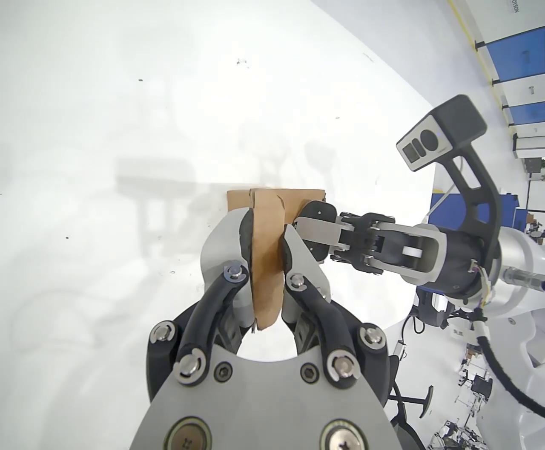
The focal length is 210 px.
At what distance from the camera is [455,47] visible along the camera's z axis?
2143 millimetres

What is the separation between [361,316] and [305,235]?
37.0 centimetres

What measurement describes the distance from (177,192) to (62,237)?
0.105 metres

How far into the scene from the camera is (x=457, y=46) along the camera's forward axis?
217.9cm

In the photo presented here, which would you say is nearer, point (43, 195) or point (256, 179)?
point (43, 195)

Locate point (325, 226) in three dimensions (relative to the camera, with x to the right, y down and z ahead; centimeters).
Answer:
(5.3, -0.4, 17.8)

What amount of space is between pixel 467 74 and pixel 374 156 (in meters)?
3.810

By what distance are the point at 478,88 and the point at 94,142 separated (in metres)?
4.804

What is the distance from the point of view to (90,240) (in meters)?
0.177

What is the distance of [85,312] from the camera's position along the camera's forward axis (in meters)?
0.182

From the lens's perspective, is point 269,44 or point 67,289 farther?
point 269,44

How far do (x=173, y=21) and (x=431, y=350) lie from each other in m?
4.260

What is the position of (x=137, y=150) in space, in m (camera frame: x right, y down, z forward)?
(-0.120, -0.075, 0.186)

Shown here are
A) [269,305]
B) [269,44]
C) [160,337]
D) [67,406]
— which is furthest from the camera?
[269,44]

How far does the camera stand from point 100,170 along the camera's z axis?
0.173m

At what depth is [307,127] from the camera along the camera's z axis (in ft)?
0.965

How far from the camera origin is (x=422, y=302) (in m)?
2.042

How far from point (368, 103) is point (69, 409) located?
1.965 ft

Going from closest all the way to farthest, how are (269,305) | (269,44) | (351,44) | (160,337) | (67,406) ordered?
(160,337), (269,305), (67,406), (269,44), (351,44)

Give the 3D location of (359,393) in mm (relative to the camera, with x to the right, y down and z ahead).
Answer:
(26, 45, 53)

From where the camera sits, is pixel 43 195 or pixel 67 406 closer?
pixel 43 195

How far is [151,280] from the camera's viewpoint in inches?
8.30

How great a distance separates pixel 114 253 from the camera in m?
0.189
